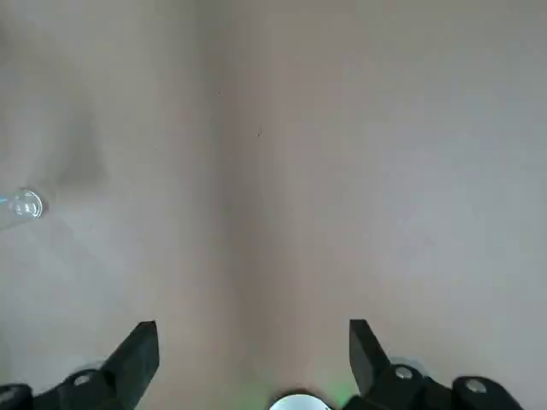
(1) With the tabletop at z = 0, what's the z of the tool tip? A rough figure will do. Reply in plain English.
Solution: The fingertips are 0.47 meters off the tabletop.
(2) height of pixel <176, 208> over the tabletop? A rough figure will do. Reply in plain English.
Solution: Relative to the tabletop, the height of pixel <176, 208> is 0.00 meters.
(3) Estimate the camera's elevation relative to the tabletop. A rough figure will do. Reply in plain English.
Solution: The lens's height over the tabletop is 0.61 meters.
